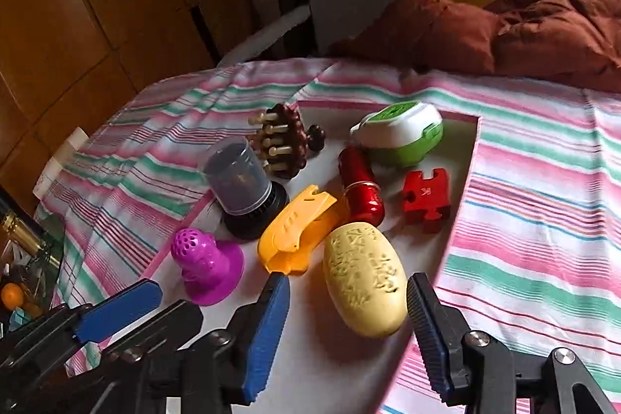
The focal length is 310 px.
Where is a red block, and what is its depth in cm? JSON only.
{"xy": [427, 198], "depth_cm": 19.7}
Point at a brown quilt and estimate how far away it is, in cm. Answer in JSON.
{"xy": [578, 25], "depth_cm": 25.6}
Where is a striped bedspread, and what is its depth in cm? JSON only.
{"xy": [570, 247], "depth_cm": 16.7}
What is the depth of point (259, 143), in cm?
23.7
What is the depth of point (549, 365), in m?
0.06
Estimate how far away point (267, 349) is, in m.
0.08
